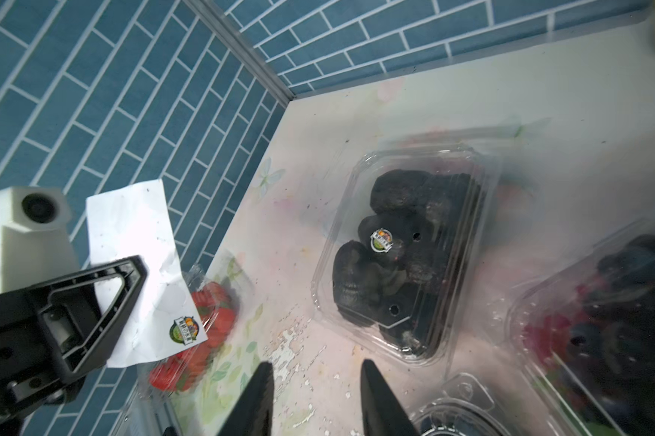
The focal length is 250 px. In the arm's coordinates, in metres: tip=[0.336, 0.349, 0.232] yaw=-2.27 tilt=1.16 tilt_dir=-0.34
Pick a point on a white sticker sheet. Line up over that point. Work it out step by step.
White sticker sheet: pixel (160, 299)
Where the gripper would land: (455, 391)
Offset right in the image ~ -0.104 m
Offset up in the image ~ 0.039 m
Image right, in the arm's axes = (cos(yaw), sin(yaw)) = (cos(-2.27), sin(-2.27)) = (-0.644, -0.765)
Image up, in the arm's axes = (-sin(yaw), cos(yaw)) = (0.765, -0.644)
Move = offset right * image right + offset up * image up = -0.104 * (-0.644, -0.765) + 0.039 * (0.765, -0.644) = (0.097, 0.054) m
New position = tip + move = (0.336, 0.349) + (0.097, 0.054) = (0.433, 0.403) m
Distance to move = sqrt(0.097**2 + 0.054**2) = 0.111 m
Lined up already (within 0.02 m)? 0.111 >= 0.02, so no
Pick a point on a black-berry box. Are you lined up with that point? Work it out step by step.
Black-berry box: pixel (401, 261)
Where the gripper would land: (455, 391)
Offset right in the image ~ -0.001 m
Offset up in the image ~ 0.092 m
Image right, in the arm's axes = (cos(yaw), sin(yaw)) = (cos(-2.27), sin(-2.27)) = (-0.644, -0.765)
Image up, in the arm's axes = (-sin(yaw), cos(yaw)) = (0.765, -0.644)
Move = offset right * image right + offset up * image up = -0.001 * (-0.644, -0.765) + 0.092 * (0.765, -0.644) = (0.071, -0.058) m
New position = tip + move = (0.336, 0.349) + (0.071, -0.058) = (0.407, 0.291) m
Distance to move = sqrt(0.071**2 + (-0.058)**2) = 0.092 m
Lined up (within 0.02 m)? 0.092 >= 0.02, so no
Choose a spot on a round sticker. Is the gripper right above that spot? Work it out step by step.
Round sticker: pixel (381, 240)
Where the gripper would land: (455, 391)
Offset right in the image ~ -0.015 m
Offset up in the image ~ 0.118 m
Image right, in the arm's axes = (cos(yaw), sin(yaw)) = (cos(-2.27), sin(-2.27)) = (-0.644, -0.765)
Image up, in the arm's axes = (-sin(yaw), cos(yaw)) = (0.765, -0.644)
Move = offset right * image right + offset up * image up = -0.015 * (-0.644, -0.765) + 0.118 * (0.765, -0.644) = (0.100, -0.065) m
New position = tip + move = (0.336, 0.349) + (0.100, -0.065) = (0.436, 0.284) m
Distance to move = sqrt(0.100**2 + (-0.065)**2) = 0.119 m
Lined up (within 0.02 m)? 0.119 >= 0.02, so no
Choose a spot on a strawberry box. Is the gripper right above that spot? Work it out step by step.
Strawberry box: pixel (221, 317)
Where the gripper would land: (455, 391)
Offset right in the image ~ -0.351 m
Offset up in the image ~ 0.107 m
Image right, in the arm's axes = (cos(yaw), sin(yaw)) = (cos(-2.27), sin(-2.27)) = (-0.644, -0.765)
Image up, in the arm's axes = (-sin(yaw), cos(yaw)) = (0.765, -0.644)
Move = offset right * image right + offset up * image up = -0.351 * (-0.644, -0.765) + 0.107 * (0.765, -0.644) = (0.308, 0.200) m
New position = tip + move = (0.336, 0.349) + (0.308, 0.200) = (0.644, 0.549) m
Distance to move = sqrt(0.308**2 + 0.200**2) = 0.367 m
Lined up (within 0.02 m)? 0.367 >= 0.02, so no
